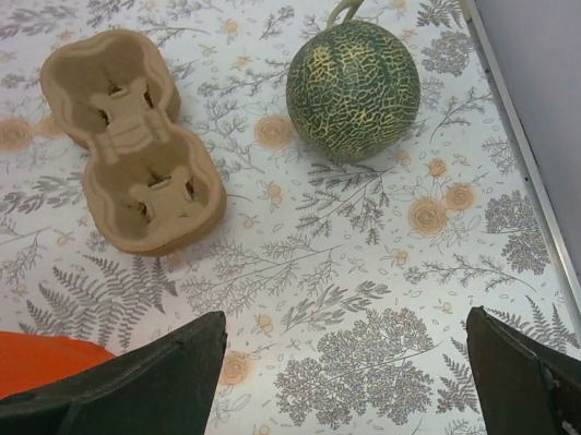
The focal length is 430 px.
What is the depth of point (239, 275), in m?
0.411
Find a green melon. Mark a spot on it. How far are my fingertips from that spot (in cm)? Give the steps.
Where the fingertips would meet: pixel (345, 321), depth ≈ 14.9 cm
Green melon: pixel (353, 81), depth ≈ 33.5 cm
Forward = object depth - fingertip depth = 33.5 - 14.9 = 18.6 cm
Right of the fingertips ≈ 0.4 cm
Down from the fingertips ≈ -16.4 cm
Distance = sqrt(forward^2 + right^2 + down^2) = sqrt(18.6^2 + 0.4^2 + (-16.4)^2) = 24.8 cm
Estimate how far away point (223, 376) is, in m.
0.389
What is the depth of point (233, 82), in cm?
45.7
